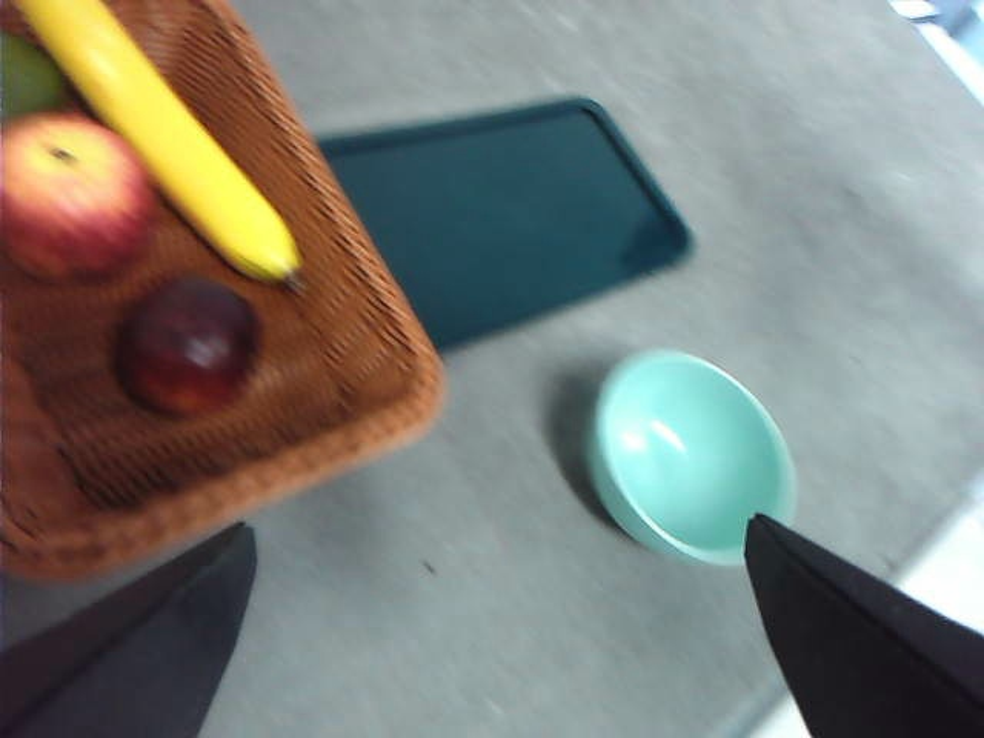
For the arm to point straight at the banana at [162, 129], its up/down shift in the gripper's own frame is 6.1 centimeters up.
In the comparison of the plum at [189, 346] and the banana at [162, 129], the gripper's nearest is the plum.
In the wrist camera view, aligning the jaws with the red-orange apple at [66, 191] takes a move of 18.8 centimeters to the left and 3.8 centimeters up.
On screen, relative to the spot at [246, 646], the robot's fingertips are higher.
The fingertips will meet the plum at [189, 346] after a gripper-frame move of 13.4 centimeters to the left, 2.4 centimeters down and 17.7 centimeters forward.
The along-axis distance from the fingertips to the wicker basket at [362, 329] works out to 24.2 centimeters.
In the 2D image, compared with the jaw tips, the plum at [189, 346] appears higher.
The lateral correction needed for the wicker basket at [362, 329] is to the left.
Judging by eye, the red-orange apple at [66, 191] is 30.0 centimeters from the camera.
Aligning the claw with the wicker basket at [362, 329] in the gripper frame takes 7.5 centimeters to the left and 3.6 centimeters down.
